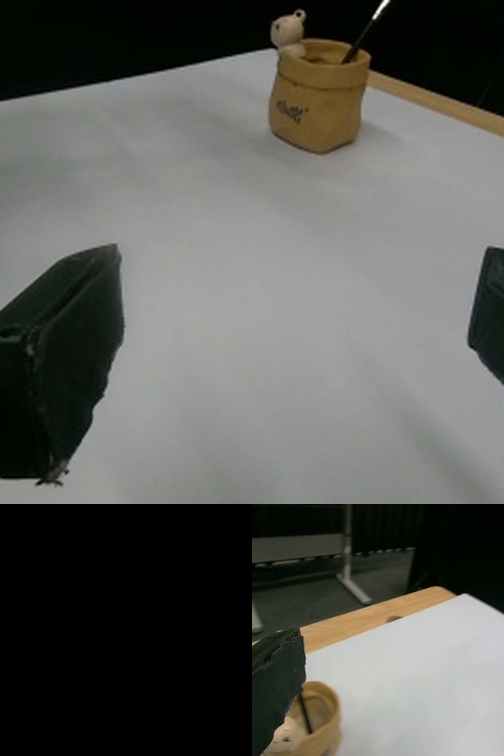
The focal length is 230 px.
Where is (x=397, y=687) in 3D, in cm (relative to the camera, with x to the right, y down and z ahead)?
(3.2, 9.1, 36.1)

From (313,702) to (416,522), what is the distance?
2.643m

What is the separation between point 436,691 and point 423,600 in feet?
1.056

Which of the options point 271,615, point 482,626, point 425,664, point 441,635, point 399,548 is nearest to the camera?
point 425,664

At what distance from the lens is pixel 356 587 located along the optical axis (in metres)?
1.778

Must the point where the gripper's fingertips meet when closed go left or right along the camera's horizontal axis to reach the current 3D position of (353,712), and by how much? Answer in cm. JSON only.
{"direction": "left", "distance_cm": 5.2}

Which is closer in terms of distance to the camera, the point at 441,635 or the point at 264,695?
the point at 264,695

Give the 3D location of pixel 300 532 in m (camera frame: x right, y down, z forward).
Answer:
(-0.609, -0.773, 1.857)

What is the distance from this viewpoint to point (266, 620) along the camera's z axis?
4.777ft

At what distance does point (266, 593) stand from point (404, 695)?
1623mm

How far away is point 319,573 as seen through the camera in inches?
78.78

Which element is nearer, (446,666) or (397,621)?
(446,666)

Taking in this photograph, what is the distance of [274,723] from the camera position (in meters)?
0.074

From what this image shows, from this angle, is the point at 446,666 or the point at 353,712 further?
the point at 446,666

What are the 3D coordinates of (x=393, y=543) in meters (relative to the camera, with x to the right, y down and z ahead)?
(0.174, -0.961, 2.521)

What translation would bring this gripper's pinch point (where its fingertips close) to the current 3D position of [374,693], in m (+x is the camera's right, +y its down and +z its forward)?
(-0.023, 0.089, 0.235)

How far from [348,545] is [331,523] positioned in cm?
40.4

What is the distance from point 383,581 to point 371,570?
220mm

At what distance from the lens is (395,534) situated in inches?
97.37

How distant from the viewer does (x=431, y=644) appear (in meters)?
0.452

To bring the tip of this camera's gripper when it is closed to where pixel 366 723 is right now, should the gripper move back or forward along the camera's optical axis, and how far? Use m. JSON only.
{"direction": "forward", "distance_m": 0.196}

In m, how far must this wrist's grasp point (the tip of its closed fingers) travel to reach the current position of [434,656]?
0.326

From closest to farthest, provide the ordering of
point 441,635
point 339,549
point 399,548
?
point 441,635 < point 339,549 < point 399,548

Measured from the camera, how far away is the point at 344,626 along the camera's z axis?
0.501m

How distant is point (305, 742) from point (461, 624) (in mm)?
421

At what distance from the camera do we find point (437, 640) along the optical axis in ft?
1.516

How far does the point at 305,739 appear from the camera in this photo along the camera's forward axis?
0.207 metres
